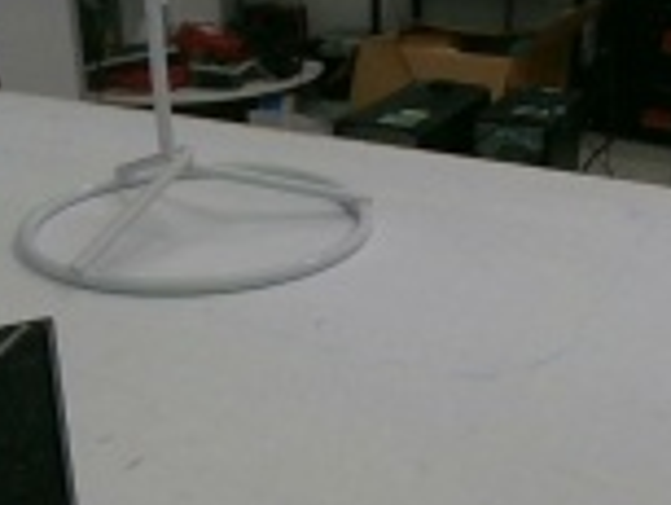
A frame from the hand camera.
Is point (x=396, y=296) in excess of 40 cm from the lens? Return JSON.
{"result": false}

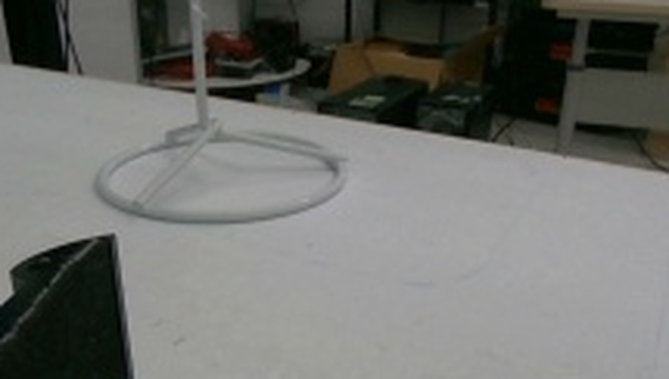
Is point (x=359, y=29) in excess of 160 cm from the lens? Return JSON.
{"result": true}

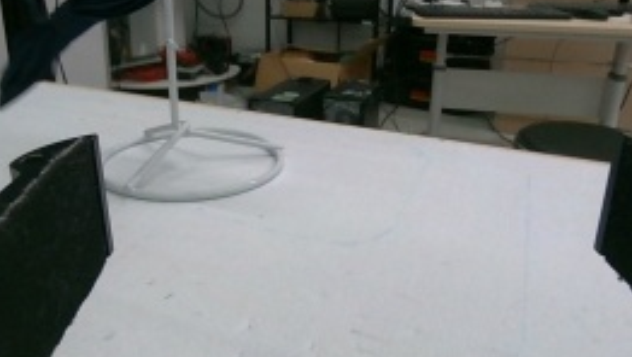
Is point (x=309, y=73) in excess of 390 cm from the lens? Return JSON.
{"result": false}

